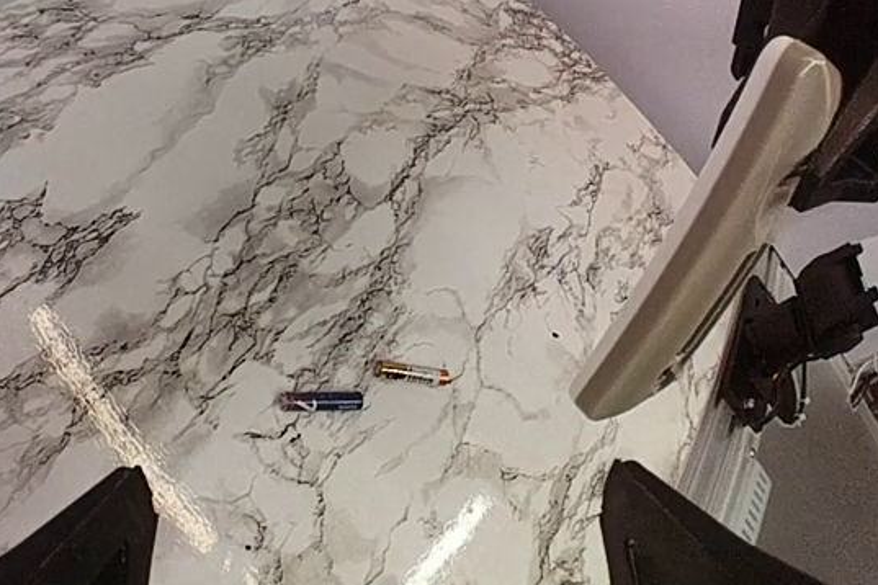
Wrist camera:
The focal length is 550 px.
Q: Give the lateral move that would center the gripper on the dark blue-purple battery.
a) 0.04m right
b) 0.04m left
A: b)
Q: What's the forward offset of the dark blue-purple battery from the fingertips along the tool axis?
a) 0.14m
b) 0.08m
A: a)
